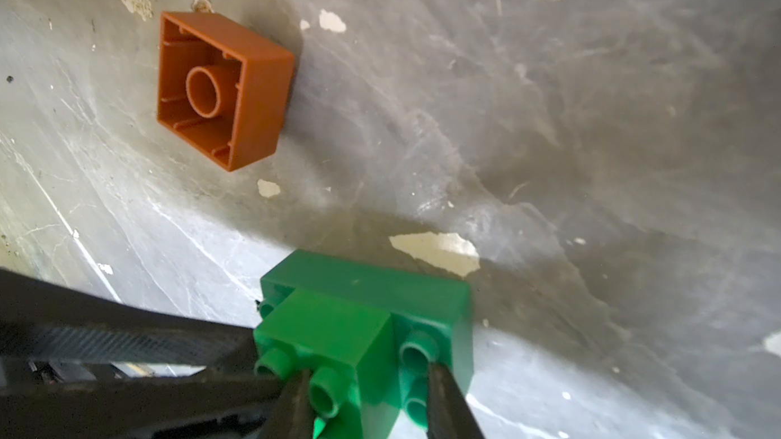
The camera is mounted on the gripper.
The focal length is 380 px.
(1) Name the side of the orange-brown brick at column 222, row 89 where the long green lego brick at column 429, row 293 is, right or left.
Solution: right
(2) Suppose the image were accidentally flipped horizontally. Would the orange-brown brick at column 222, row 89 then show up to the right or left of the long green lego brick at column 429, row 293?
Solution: right
